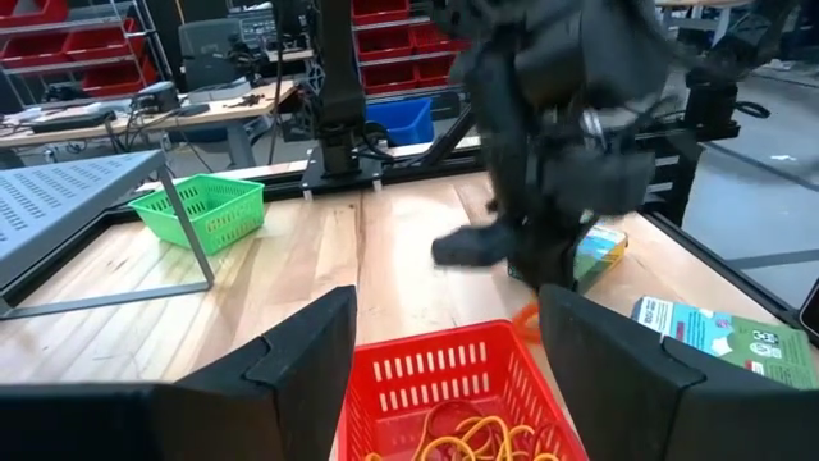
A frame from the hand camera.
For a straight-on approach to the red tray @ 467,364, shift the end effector three centimetres to the right and twelve centimetres down.
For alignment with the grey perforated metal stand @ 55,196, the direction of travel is left.
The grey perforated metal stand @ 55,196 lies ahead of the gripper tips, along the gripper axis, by nineteen centimetres.
